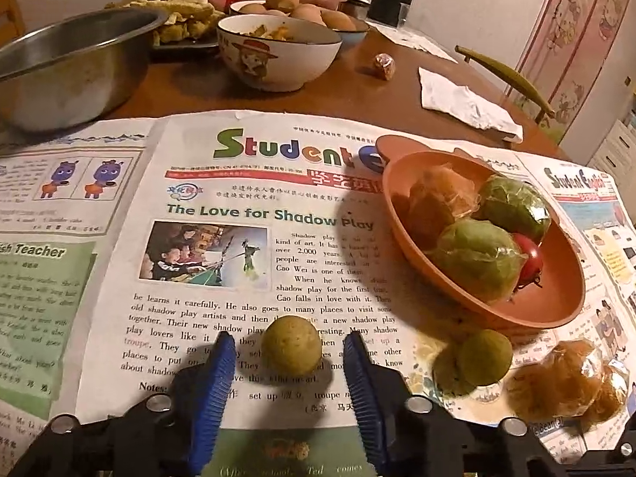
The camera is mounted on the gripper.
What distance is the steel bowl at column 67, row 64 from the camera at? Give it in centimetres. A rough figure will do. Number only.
15
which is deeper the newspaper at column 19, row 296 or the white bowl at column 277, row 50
white bowl
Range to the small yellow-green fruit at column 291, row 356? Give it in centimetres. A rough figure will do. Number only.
11
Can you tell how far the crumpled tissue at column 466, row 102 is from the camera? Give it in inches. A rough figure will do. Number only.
14
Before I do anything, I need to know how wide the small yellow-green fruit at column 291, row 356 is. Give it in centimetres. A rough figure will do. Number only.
2
